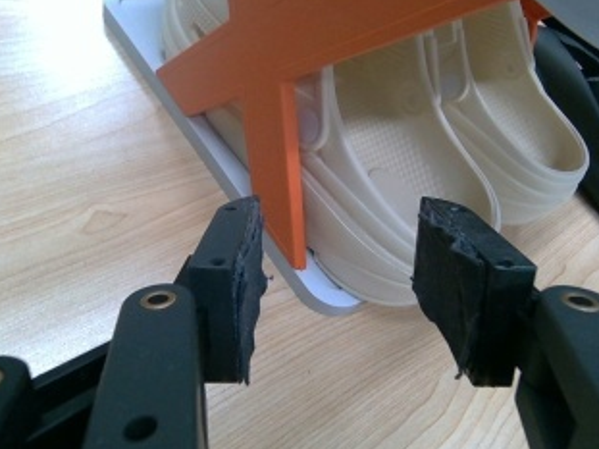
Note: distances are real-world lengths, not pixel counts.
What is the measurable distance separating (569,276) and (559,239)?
0.105 ft

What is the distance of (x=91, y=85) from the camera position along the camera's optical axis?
24.0 cm

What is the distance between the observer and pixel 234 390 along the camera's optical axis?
0.180m

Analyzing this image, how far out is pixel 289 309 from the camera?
0.209 metres

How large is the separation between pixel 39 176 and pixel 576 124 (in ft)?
1.360

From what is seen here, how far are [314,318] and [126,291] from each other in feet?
0.297

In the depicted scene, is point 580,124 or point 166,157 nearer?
point 166,157

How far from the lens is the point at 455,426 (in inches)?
8.15

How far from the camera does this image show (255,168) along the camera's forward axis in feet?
0.653

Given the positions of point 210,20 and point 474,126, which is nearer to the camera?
point 210,20

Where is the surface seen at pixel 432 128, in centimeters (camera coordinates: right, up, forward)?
(7.1, 5.2, 22.4)

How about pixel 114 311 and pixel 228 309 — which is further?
pixel 114 311

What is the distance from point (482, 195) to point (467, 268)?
14.3cm

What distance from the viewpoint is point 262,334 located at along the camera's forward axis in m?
0.198

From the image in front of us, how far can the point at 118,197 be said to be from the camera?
0.209m

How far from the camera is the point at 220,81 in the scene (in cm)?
19.6

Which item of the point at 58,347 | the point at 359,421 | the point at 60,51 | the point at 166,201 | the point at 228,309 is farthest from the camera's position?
the point at 60,51

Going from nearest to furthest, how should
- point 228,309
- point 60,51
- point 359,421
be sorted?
1. point 228,309
2. point 359,421
3. point 60,51

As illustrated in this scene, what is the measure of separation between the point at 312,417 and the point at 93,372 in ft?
0.452

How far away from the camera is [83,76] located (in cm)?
24.2

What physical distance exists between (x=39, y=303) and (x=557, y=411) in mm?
183

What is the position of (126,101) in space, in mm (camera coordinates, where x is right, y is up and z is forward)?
(-101, 72, 243)

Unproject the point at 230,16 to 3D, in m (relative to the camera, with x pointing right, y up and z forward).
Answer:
(-0.028, 0.085, 0.171)
